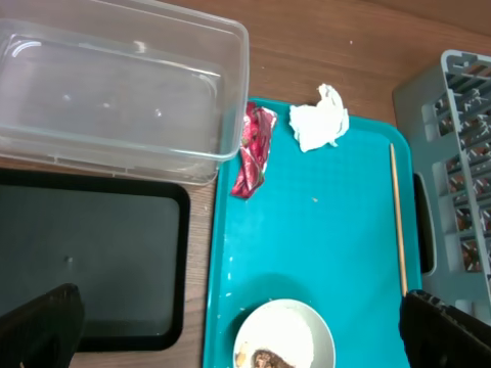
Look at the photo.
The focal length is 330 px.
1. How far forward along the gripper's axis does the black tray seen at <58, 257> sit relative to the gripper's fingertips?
234 millimeters
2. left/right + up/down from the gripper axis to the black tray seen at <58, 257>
left by 212 millimeters, down by 170 millimeters
